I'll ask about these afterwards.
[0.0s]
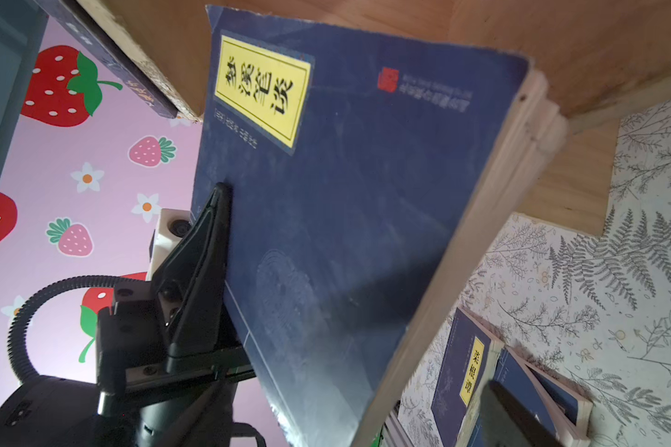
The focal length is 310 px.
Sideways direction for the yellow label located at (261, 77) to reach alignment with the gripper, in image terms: right.
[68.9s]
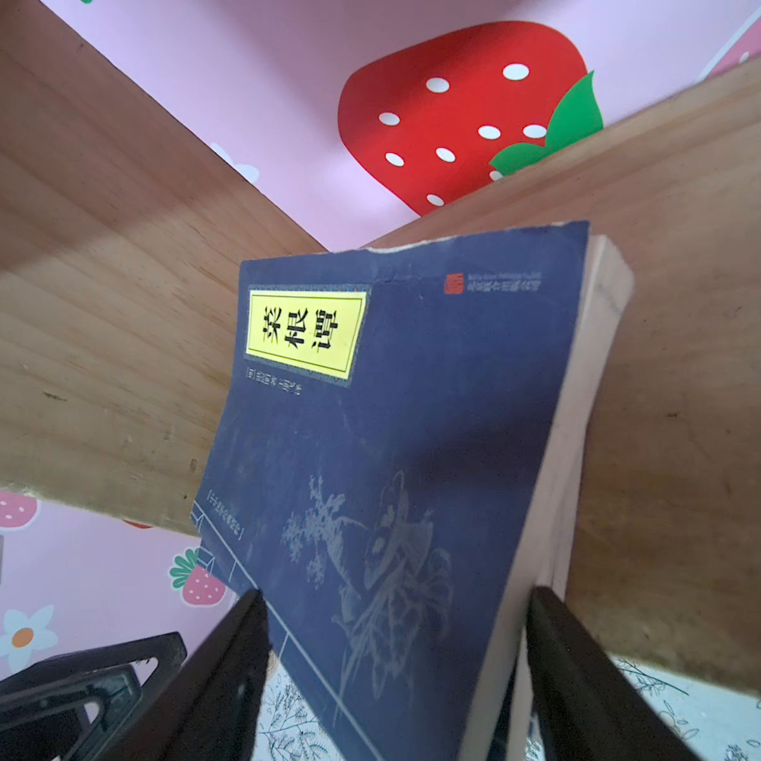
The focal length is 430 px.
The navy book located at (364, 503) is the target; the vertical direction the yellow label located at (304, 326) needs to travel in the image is down.
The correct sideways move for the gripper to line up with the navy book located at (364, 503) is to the left.
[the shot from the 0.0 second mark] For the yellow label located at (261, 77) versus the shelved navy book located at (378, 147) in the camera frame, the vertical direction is up.
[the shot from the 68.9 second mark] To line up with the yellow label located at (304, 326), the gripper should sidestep left.
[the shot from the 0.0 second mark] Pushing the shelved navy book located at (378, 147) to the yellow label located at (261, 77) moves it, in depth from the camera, farther
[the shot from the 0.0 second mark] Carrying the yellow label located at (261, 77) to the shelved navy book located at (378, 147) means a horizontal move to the right in the frame.
